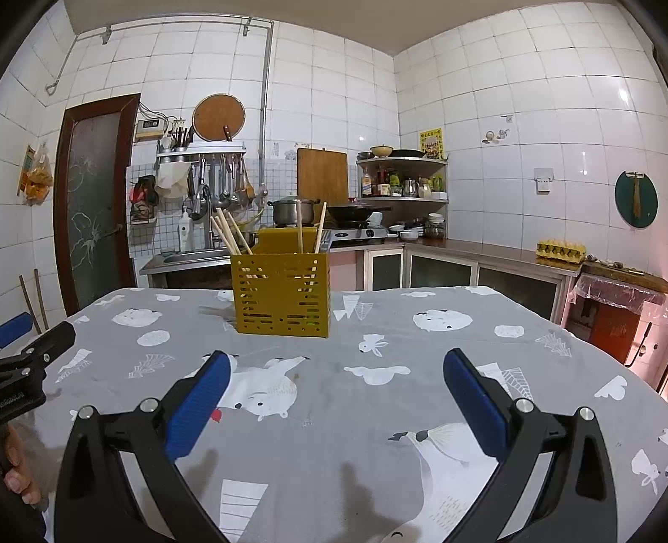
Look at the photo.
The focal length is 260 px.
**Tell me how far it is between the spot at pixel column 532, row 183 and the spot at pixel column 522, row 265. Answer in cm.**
77 centimetres

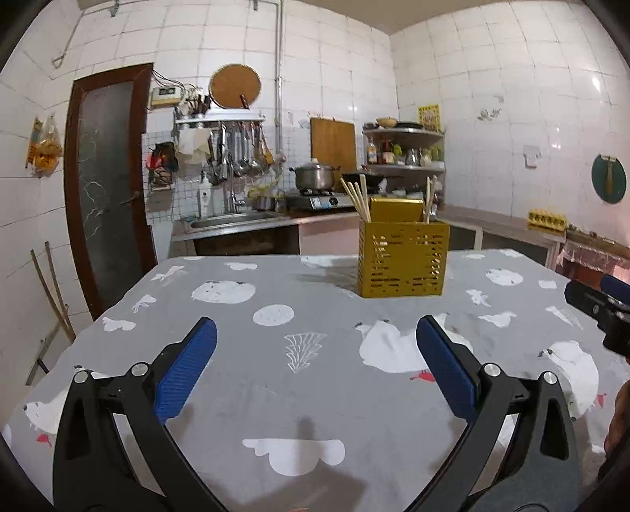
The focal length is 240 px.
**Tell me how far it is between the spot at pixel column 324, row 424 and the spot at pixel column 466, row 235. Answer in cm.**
150 centimetres

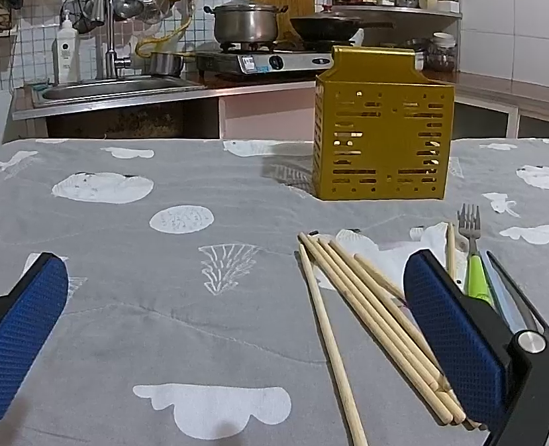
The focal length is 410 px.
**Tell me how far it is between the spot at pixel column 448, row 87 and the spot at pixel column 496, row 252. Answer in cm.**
19 centimetres

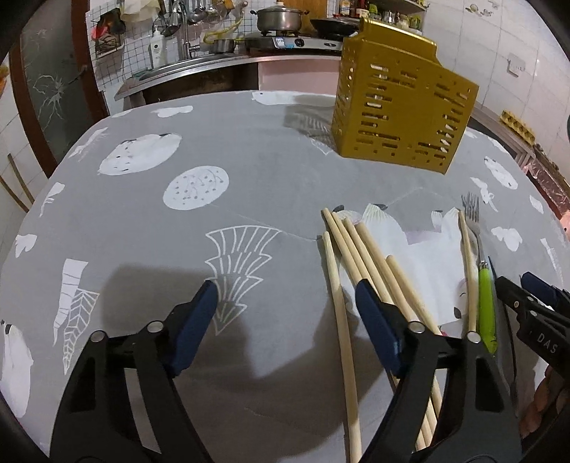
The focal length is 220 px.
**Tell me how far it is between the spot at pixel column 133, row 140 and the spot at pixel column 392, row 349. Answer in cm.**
35 centimetres

